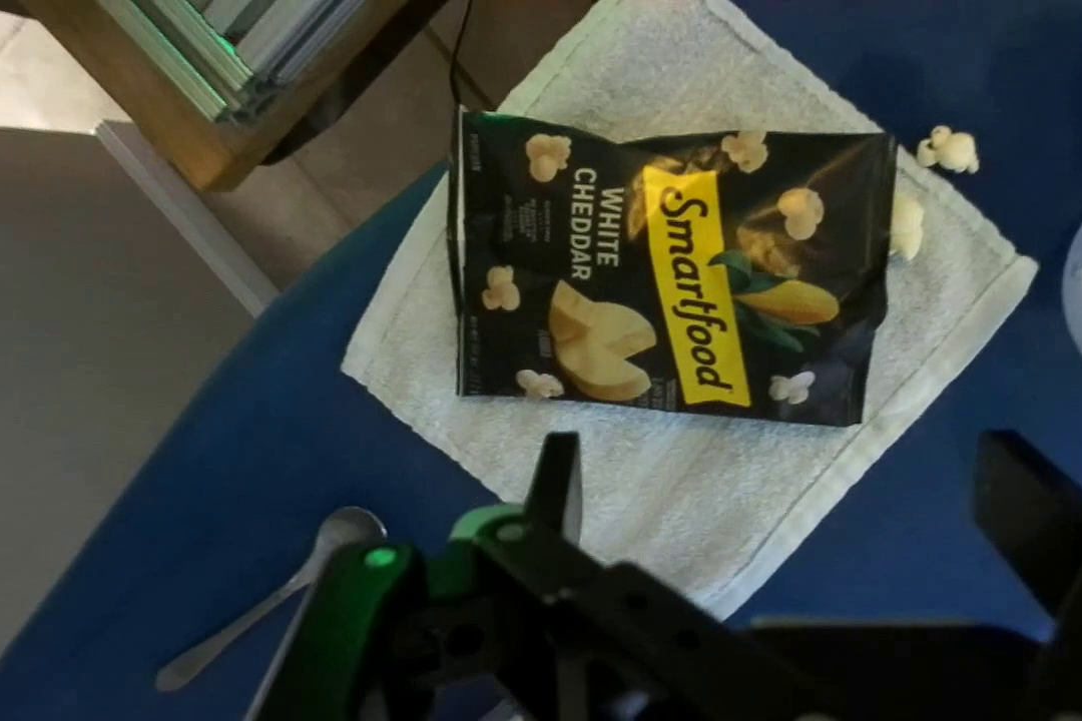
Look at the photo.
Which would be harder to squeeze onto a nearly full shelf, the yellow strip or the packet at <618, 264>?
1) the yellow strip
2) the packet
2)
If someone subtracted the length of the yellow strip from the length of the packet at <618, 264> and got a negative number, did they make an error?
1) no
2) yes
2)
